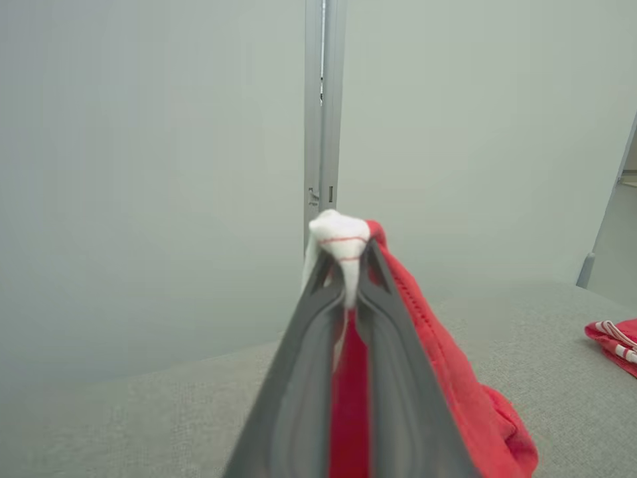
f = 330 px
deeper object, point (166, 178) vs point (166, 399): Point (166, 178).
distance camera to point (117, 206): 41 centimetres.
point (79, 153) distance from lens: 37 centimetres.
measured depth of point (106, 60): 35 centimetres.
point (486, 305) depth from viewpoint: 48 centimetres.
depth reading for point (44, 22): 32 centimetres.
